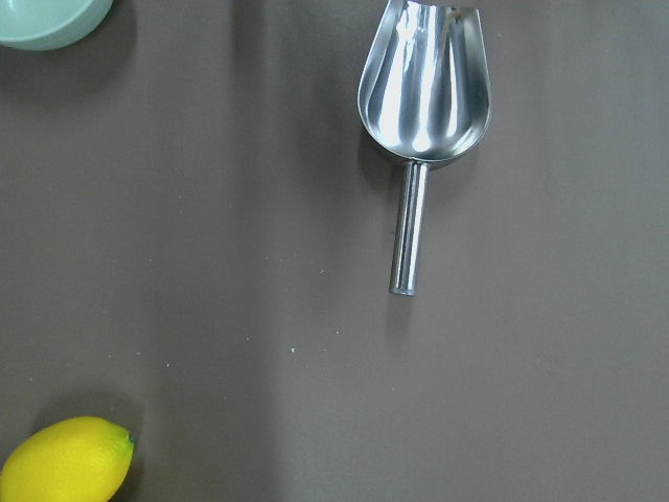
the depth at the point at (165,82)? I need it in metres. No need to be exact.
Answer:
Close to 0.39 m.
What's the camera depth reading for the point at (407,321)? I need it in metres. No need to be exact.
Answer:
Roughly 0.38 m from the viewpoint.
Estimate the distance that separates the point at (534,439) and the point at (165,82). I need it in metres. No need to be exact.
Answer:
Approximately 0.41 m.
